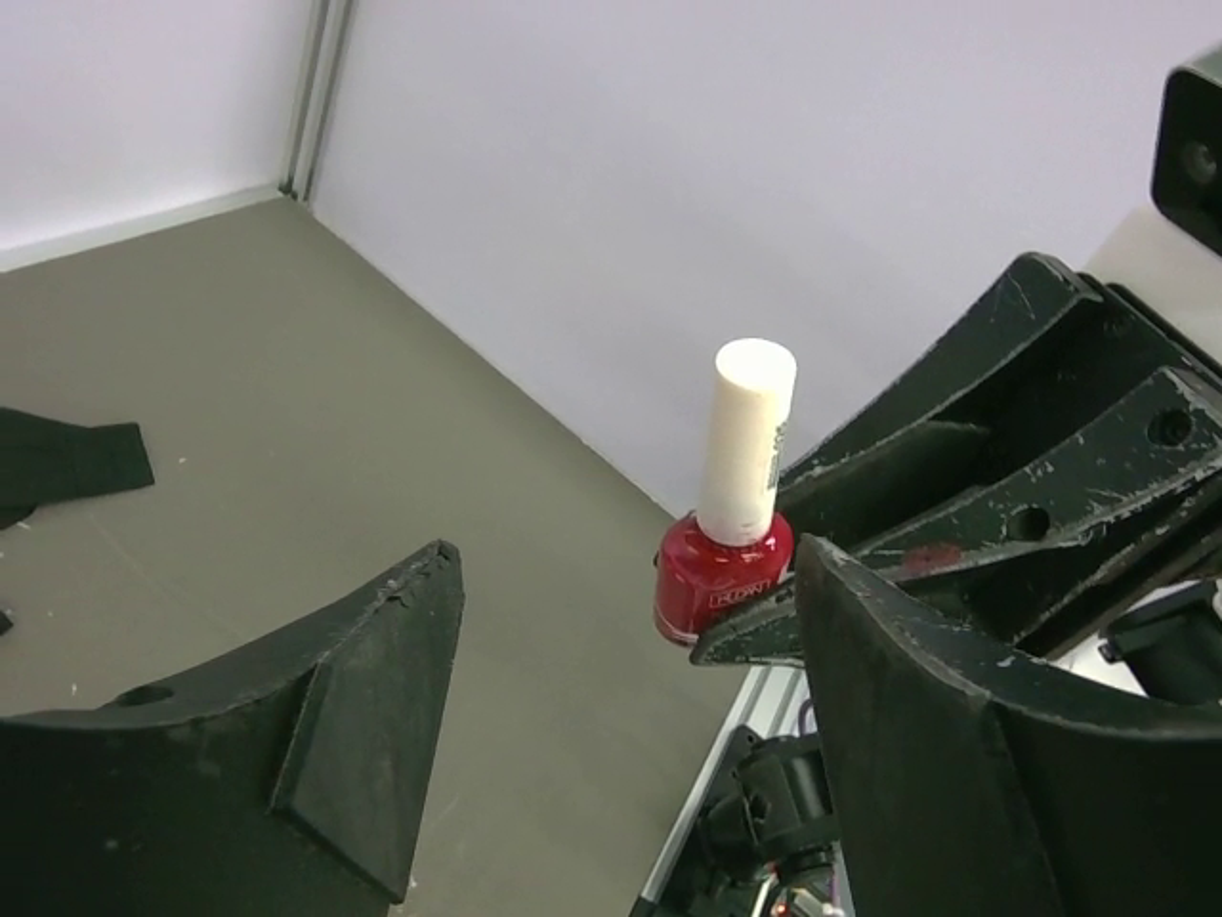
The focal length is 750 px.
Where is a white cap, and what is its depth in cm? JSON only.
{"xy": [757, 371], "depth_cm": 13.2}
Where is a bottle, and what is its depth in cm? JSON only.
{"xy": [728, 553], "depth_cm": 16.6}
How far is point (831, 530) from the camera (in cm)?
20.1
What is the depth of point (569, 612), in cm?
66.3
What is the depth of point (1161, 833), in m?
0.049
